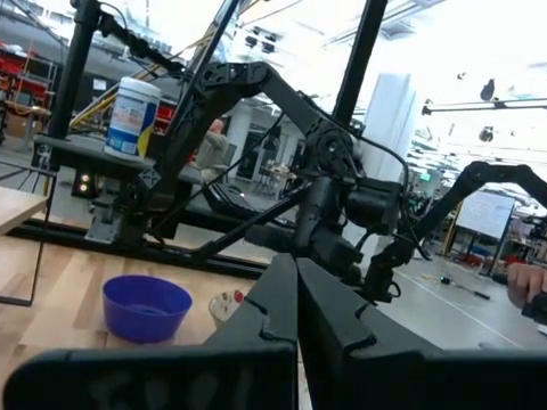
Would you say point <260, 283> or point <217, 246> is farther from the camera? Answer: Point <217, 246>.
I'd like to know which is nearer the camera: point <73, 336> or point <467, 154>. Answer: Point <73, 336>.
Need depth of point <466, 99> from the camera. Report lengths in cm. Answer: 470.1cm.
